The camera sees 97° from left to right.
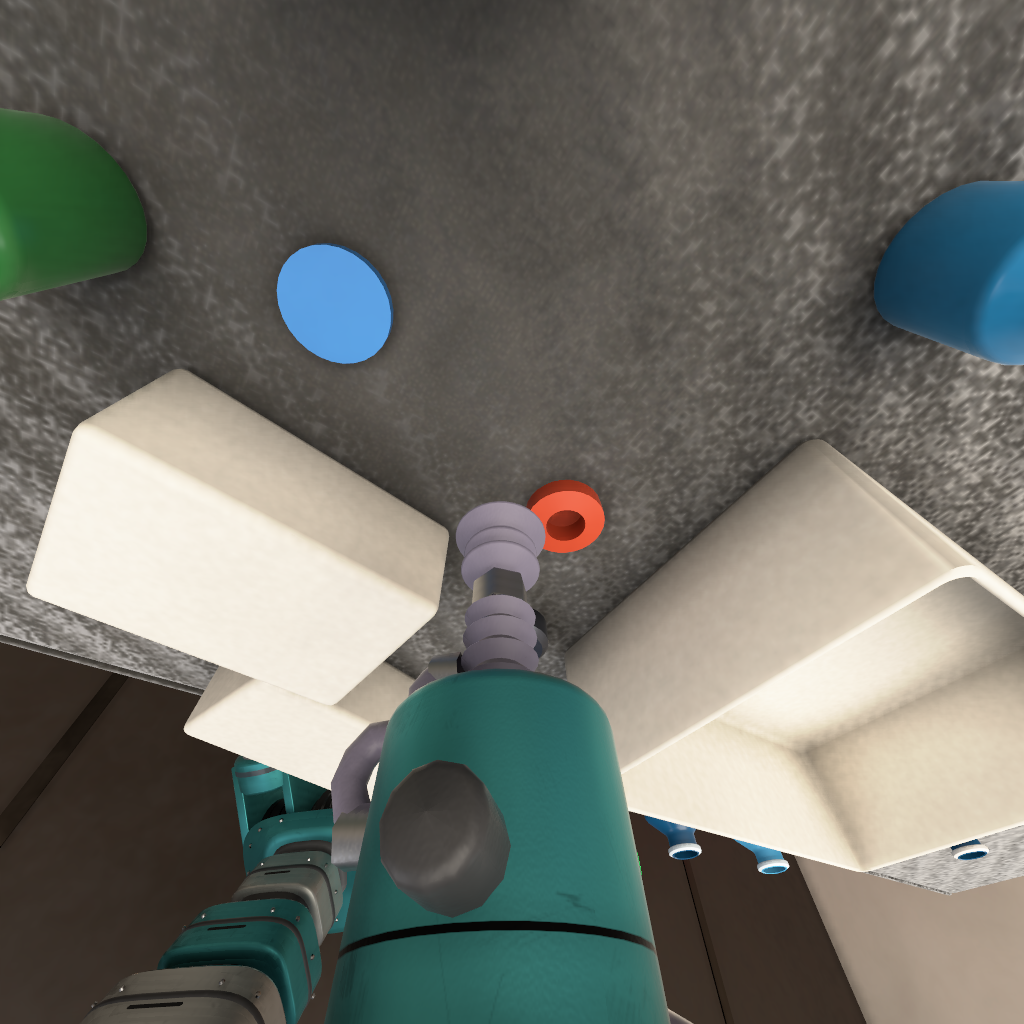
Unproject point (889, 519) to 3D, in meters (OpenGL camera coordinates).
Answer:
(0.138, -0.003, -0.163)

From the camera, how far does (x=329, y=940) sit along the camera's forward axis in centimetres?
87.8

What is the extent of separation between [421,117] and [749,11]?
10.0 centimetres

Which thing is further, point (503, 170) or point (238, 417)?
point (238, 417)

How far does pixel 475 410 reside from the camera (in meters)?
0.201

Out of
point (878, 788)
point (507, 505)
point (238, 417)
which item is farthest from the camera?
point (878, 788)

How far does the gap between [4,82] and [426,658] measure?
1.001 ft

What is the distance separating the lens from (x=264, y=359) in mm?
186

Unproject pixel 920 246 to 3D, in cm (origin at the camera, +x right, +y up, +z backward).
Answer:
(13.8, 9.0, -15.1)

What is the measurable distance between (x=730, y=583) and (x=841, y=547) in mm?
49

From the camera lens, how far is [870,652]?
12.03 inches

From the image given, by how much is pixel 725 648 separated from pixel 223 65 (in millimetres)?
273

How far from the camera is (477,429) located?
0.207 meters

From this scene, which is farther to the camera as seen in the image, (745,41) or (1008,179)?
(1008,179)

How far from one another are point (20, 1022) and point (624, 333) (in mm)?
1199

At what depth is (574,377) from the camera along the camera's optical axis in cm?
19.3

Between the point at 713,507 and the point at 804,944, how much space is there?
83.01 inches

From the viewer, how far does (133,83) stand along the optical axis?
136 millimetres

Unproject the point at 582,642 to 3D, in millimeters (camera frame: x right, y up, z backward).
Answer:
(46, -85, -291)

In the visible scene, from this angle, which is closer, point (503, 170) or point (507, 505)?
point (507, 505)

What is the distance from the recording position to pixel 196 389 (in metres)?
0.181

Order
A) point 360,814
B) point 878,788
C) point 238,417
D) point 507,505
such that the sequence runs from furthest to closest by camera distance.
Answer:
point 878,788
point 238,417
point 507,505
point 360,814

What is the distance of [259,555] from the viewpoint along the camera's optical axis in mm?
171
